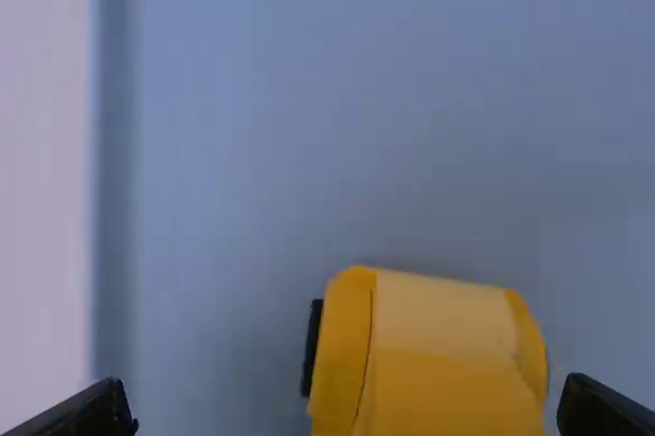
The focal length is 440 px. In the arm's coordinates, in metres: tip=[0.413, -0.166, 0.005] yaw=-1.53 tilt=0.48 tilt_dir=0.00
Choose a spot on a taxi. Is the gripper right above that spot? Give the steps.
Taxi: pixel (448, 405)
Where the gripper would land: (345, 402)
Offset right in the picture ≈ 0.019 m
Offset up in the picture ≈ 0.004 m
Picture right, in the arm's axes = (cos(yaw), sin(yaw)) = (cos(-1.53), sin(-1.53)) = (0.041, -0.999)
Picture up, in the arm's axes = (-sin(yaw), cos(yaw)) = (0.999, 0.041)
Move = offset right * picture right + offset up * picture up = 0.019 * (0.041, -0.999) + 0.004 * (0.999, 0.041) = (0.005, -0.019) m
Target = tip + move = (0.413, -0.166) + (0.005, -0.019) = (0.418, -0.185) m
Distance to move = sqrt(0.005^2 + (-0.019)^2) = 0.01965 m
Lined up (within 0.02 m)? 0.01965 < 0.02, so yes
